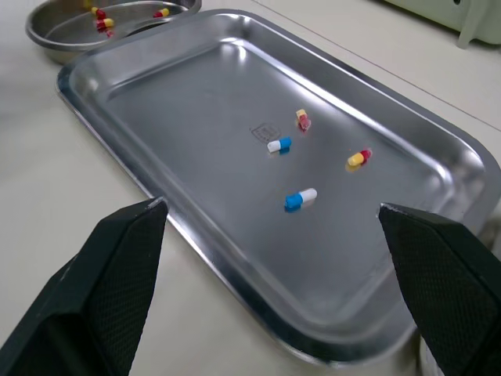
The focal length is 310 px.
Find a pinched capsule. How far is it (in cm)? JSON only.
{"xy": [357, 160], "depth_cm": 22.9}
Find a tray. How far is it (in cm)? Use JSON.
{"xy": [186, 98], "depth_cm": 26.6}
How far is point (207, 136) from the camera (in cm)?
24.0
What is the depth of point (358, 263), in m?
0.186
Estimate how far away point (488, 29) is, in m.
0.329
